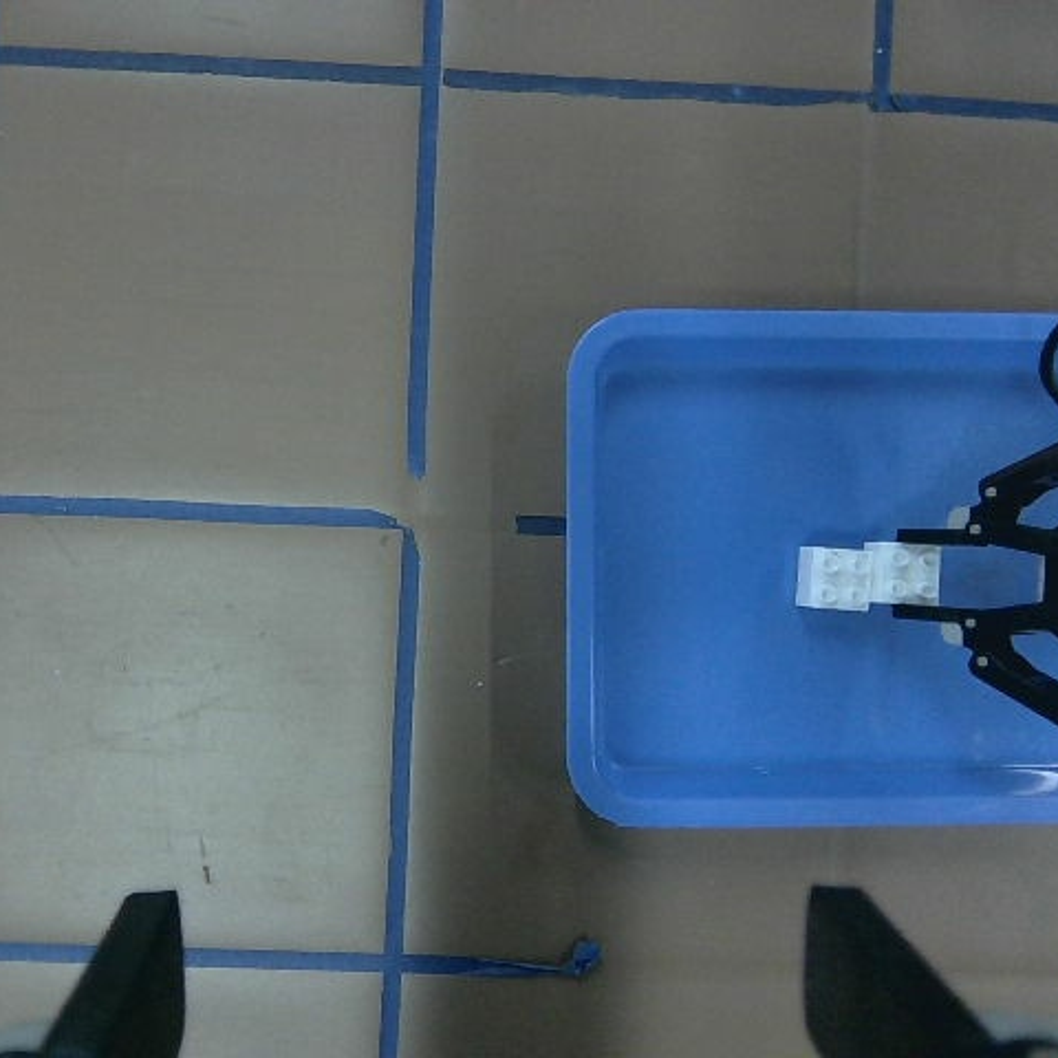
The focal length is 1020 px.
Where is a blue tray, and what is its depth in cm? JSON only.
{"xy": [735, 439], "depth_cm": 55.8}
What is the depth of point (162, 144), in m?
0.553
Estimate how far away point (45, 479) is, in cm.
55.0
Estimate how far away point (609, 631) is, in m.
0.556
